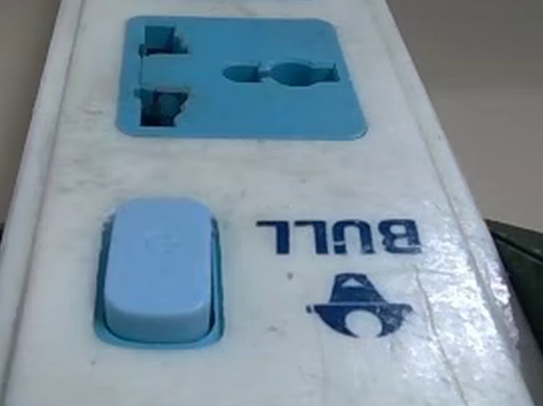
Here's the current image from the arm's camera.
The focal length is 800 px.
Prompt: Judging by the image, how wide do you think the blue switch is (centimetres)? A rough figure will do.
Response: 1 centimeter

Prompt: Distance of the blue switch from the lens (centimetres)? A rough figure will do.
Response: 8 centimeters

